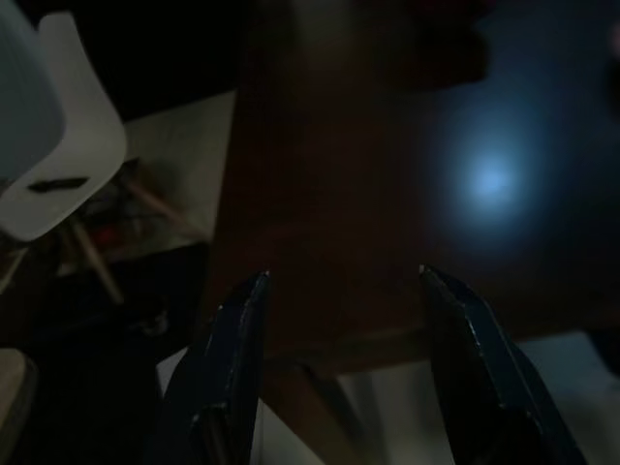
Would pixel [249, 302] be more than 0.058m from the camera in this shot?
yes
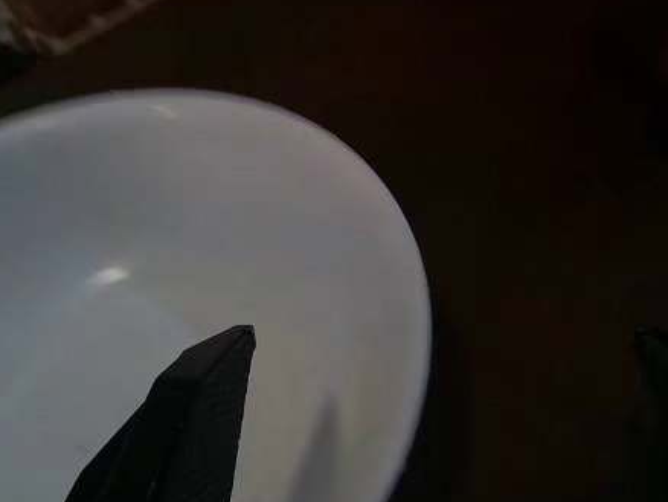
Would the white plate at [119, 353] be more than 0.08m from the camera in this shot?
yes
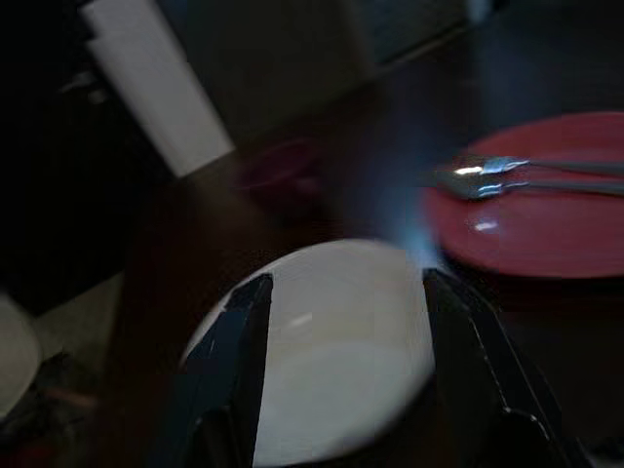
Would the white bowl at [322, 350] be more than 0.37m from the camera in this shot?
no
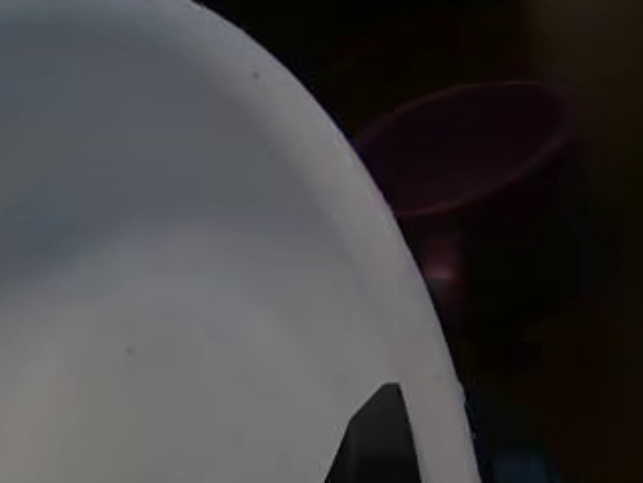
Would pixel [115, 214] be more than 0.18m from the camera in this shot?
no
